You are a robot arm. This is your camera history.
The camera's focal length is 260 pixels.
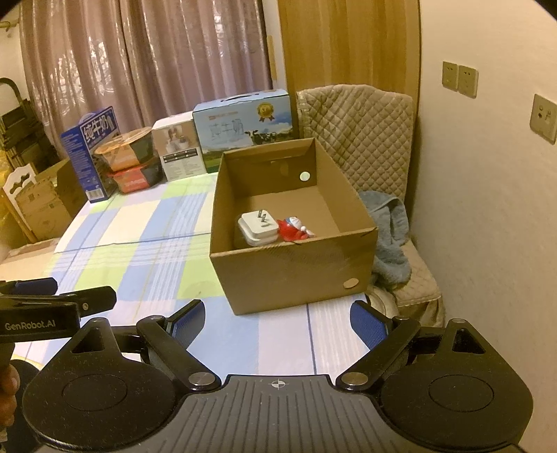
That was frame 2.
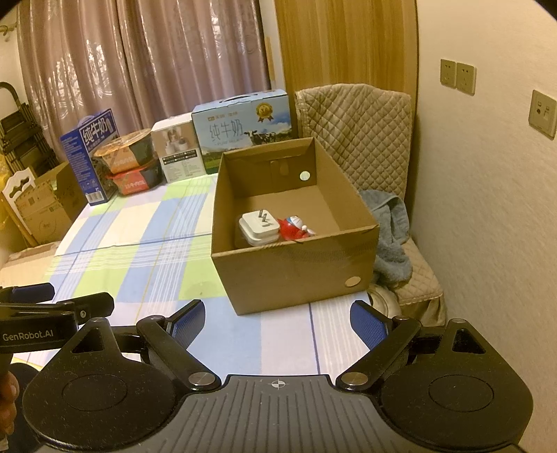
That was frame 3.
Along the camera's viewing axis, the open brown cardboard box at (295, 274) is 13.6 inches out.
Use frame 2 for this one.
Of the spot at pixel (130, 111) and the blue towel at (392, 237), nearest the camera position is the blue towel at (392, 237).
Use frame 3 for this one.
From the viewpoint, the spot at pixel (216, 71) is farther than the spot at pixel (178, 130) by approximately 26.0 inches.
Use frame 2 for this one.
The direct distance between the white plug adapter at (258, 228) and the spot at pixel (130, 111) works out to 63.4 inches.
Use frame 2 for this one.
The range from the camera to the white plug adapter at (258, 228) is 18.0 inches.
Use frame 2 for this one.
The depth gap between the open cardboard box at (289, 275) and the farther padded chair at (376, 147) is 19.3 inches.
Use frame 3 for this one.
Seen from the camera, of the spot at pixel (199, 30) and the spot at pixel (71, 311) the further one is the spot at pixel (199, 30).
